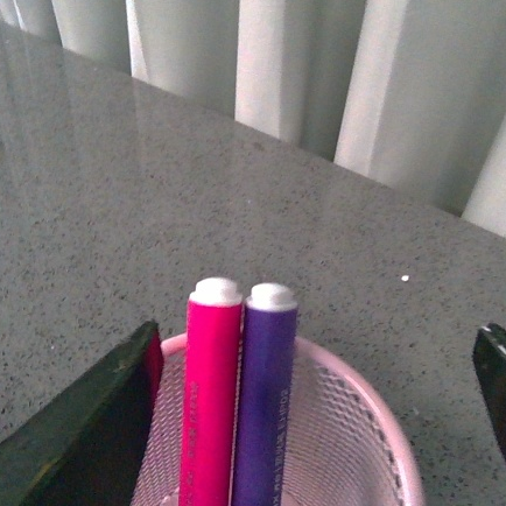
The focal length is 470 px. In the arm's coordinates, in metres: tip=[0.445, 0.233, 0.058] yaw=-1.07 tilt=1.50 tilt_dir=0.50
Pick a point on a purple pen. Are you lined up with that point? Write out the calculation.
Purple pen: pixel (269, 322)
Where the gripper would land if it went straight down: (289, 449)
Gap right in the image ≈ -0.007 m
Gap up in the image ≈ 0.018 m
Image right, in the arm's axes = (cos(yaw), sin(yaw)) = (cos(-1.07), sin(-1.07)) = (0.480, -0.877)
Image up, in the arm's axes = (-sin(yaw), cos(yaw)) = (0.877, 0.480)
Move = gap right × image right + gap up × image up = -0.007 × (0.480, -0.877) + 0.018 × (0.877, 0.480) = (0.012, 0.015) m
Target = tip + move = (0.445, 0.233) + (0.012, 0.015) = (0.457, 0.248) m
Length of the move = √(0.012² + 0.015²) = 0.019 m
Lined up (within 0.02 m)? 0.019 < 0.02, so yes
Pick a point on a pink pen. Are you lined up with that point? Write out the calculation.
Pink pen: pixel (213, 313)
Where the gripper would land if it went straight down: (289, 449)
Gap right in the image ≈ -0.022 m
Gap up in the image ≈ 0.018 m
Image right, in the arm's axes = (cos(yaw), sin(yaw)) = (cos(-1.07), sin(-1.07)) = (0.480, -0.877)
Image up, in the arm's axes = (-sin(yaw), cos(yaw)) = (0.877, 0.480)
Move = gap right × image right + gap up × image up = -0.022 × (0.480, -0.877) + 0.018 × (0.877, 0.480) = (0.005, 0.028) m
Target = tip + move = (0.445, 0.233) + (0.005, 0.028) = (0.450, 0.261) m
Length of the move = √(0.005² + 0.028²) = 0.028 m
Lined up (within 0.02 m)? 0.028 ≥ 0.02, so no
